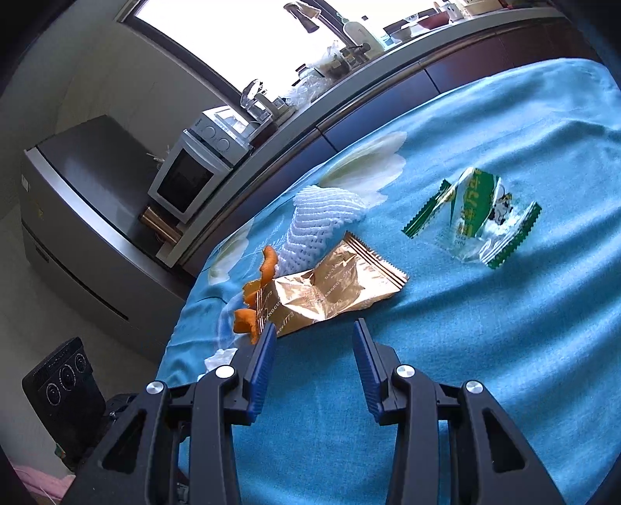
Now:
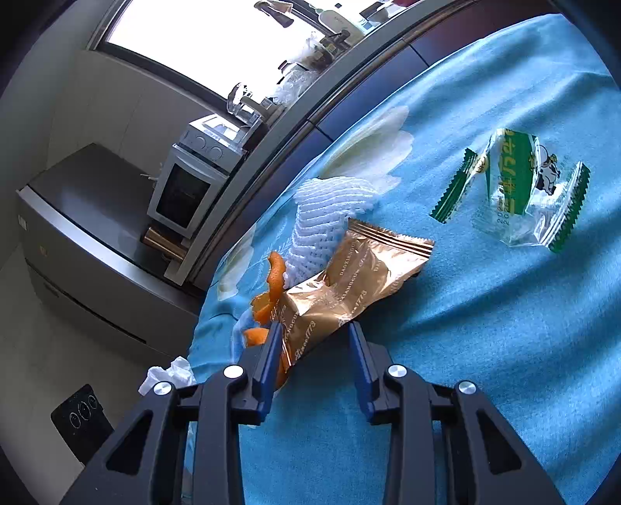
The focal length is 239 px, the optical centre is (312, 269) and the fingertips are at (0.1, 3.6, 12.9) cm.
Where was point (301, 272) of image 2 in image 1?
[291, 266]
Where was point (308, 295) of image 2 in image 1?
[293, 288]
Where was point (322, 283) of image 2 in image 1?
[307, 281]
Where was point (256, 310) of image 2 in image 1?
[247, 294]
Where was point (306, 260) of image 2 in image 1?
[296, 256]
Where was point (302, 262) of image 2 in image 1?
[292, 257]
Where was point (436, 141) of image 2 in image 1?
[423, 168]
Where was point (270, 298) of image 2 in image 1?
[261, 284]
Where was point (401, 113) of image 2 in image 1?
[399, 138]
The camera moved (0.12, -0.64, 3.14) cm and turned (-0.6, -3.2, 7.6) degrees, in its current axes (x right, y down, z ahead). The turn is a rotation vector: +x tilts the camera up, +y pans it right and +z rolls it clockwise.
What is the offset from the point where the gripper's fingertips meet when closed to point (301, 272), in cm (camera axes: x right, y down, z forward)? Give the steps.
Same point in image 1: (291, 266)
Lens distortion: small
Without the rotation = (291, 266) rotated by (0.6, 3.2, -7.6) degrees = (304, 265)
Shift in y = 265 - 272 = -7 px, too small to triangulate
Estimated depth ≈ 19.8 cm
Right of the camera = (x - centre x) * depth / focal length = (301 - 312) * 19.8 / 239 = -0.9 cm
Down from the camera = (y - centre y) * depth / focal length = (272 - 269) * 19.8 / 239 = 0.2 cm
Offset = (right, down, depth) - fingertips = (-0.9, 0.2, 19.8) - (0.1, 3.6, 12.9) = (-1.0, -3.4, 6.9) cm
Is that point where the fingertips would close? no
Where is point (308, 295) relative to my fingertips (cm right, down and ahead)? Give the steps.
Same point in image 1: (293, 288)
Lens distortion: too large to triangulate
Estimated depth ≈ 15.2 cm
Right of the camera = (x - centre x) * depth / focal length = (308 - 312) * 15.2 / 239 = -0.3 cm
Down from the camera = (y - centre y) * depth / focal length = (295 - 269) * 15.2 / 239 = 1.7 cm
Offset = (right, down, depth) - fingertips = (-0.3, 1.7, 15.2) - (0.1, 3.6, 12.9) = (-0.4, -1.9, 2.3) cm
Is that point where the fingertips would close? no
